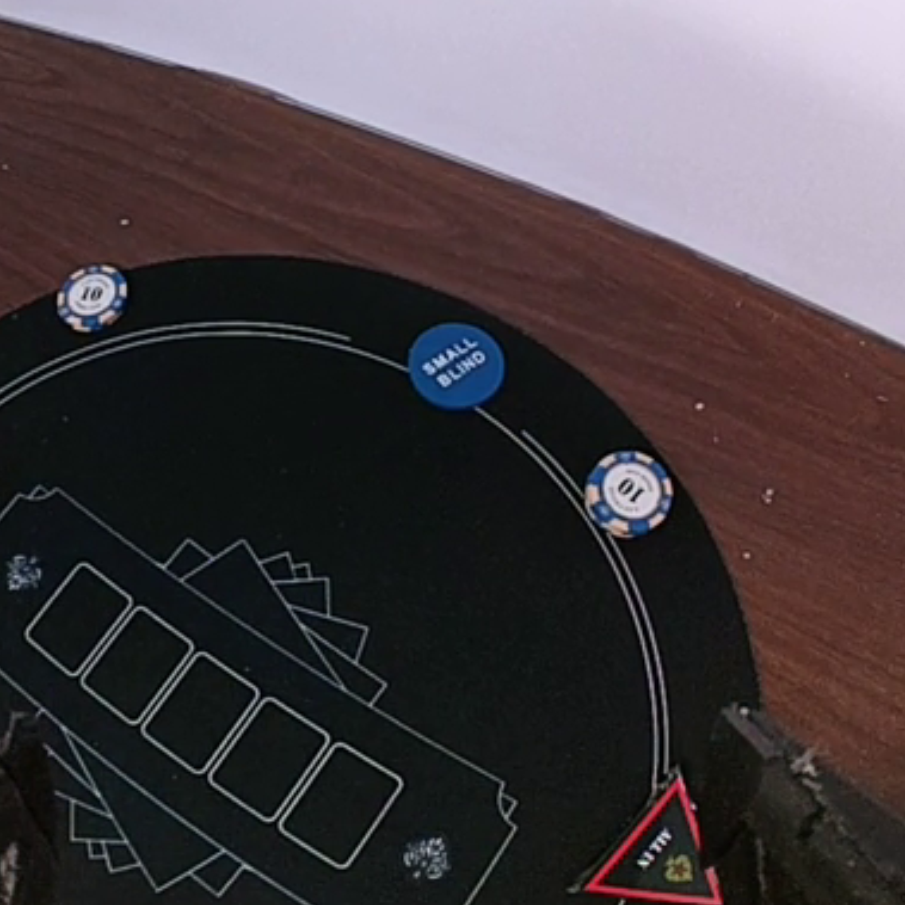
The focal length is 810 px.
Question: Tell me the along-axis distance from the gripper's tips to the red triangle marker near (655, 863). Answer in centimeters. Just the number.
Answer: 9.8

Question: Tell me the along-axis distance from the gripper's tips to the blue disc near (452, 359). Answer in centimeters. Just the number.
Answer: 30.7

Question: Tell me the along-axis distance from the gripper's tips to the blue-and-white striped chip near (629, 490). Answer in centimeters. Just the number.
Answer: 23.5

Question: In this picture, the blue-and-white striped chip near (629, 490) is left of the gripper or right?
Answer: right

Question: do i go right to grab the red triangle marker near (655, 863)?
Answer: Yes.

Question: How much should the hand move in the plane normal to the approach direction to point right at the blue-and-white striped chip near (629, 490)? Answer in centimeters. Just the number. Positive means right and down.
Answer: [11.5, 11.7]

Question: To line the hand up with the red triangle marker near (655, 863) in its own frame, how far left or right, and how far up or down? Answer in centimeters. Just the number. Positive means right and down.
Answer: [11.2, 21.1]

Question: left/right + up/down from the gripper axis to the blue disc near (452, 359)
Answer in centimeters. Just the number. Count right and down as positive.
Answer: [3.8, 8.4]

